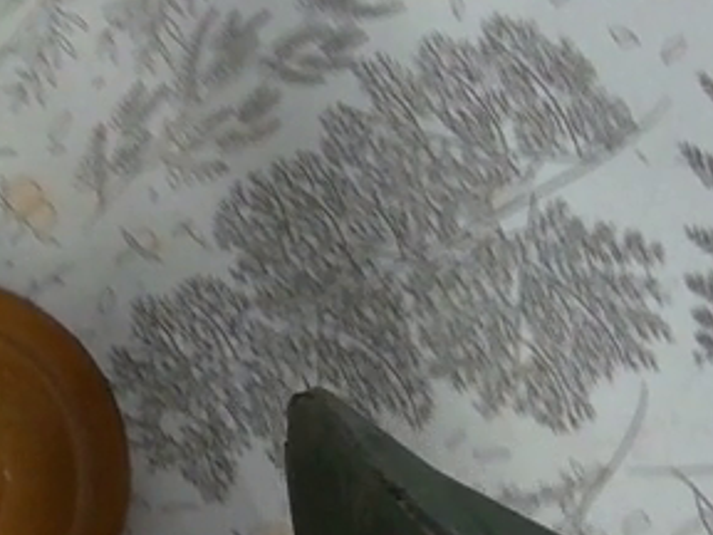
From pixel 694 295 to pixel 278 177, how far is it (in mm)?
108

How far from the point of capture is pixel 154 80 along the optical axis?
0.951ft

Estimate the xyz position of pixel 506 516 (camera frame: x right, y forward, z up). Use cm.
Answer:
(1.3, 10.5, -2.3)

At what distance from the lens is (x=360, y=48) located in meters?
0.291

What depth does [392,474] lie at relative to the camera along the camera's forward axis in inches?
4.36

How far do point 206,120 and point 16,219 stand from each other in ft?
0.196

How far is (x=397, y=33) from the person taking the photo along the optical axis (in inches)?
11.48

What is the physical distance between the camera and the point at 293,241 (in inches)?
11.43

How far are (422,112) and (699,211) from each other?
7.2 cm

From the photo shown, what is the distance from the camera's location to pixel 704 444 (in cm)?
29.3

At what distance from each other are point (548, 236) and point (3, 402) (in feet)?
0.490

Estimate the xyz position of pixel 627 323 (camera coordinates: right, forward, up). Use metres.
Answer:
(0.066, 0.292, -0.014)

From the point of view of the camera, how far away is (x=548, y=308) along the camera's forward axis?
0.958 ft

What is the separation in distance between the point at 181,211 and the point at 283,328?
42mm

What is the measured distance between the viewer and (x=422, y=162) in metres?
0.292

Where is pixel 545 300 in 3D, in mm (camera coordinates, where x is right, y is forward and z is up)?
(46, 292, -9)

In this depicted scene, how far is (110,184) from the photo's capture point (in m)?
0.289
